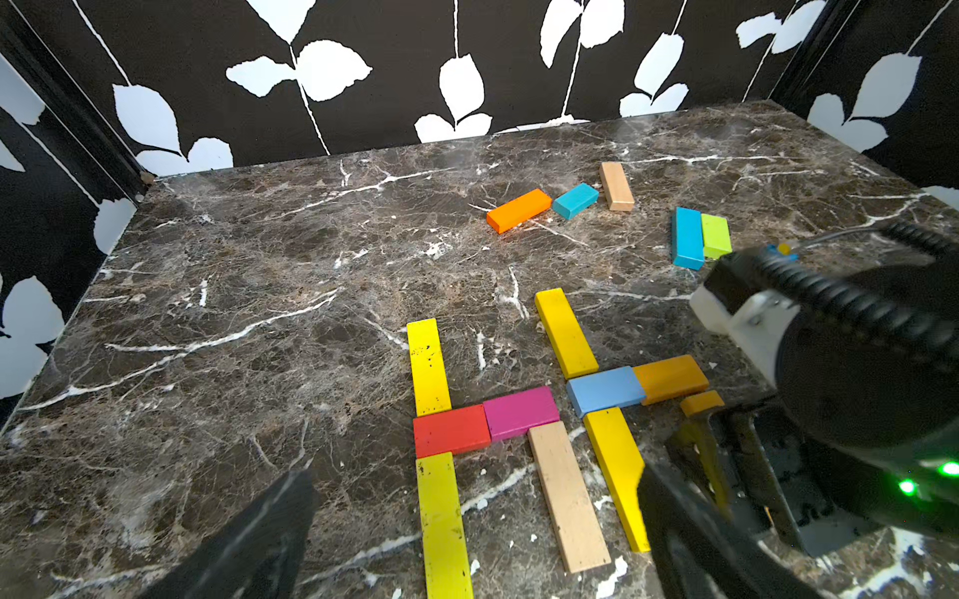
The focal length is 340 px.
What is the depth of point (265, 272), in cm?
39.5
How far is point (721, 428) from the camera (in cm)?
19.8
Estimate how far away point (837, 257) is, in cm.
40.6
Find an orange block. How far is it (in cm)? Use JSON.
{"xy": [534, 202], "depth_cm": 45.1}
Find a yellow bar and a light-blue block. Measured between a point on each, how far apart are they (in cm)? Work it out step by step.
Yellow bar: pixel (441, 520), depth ≈ 23.5 cm
Light-blue block: pixel (607, 390), depth ≈ 29.3 cm
Gap across the image ≈ 15.6 cm
Depth gap = 29.3 − 23.5 = 5.8 cm
Straight-line distance = √(gap across the image² + depth gap²) = √(15.6² + 5.8²) = 16.6 cm
